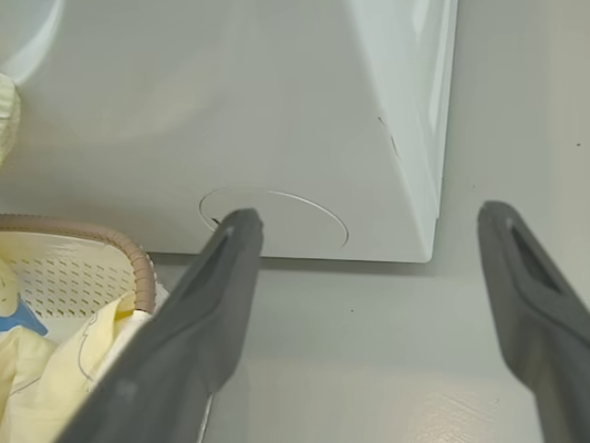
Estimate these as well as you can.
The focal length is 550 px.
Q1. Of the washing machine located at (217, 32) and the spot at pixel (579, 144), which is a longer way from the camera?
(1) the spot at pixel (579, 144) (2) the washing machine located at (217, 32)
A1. (1) the spot at pixel (579, 144)

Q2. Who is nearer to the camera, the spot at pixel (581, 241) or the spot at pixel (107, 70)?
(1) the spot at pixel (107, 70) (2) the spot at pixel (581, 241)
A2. (1) the spot at pixel (107, 70)

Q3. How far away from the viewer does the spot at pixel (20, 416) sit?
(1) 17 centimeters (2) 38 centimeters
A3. (2) 38 centimeters

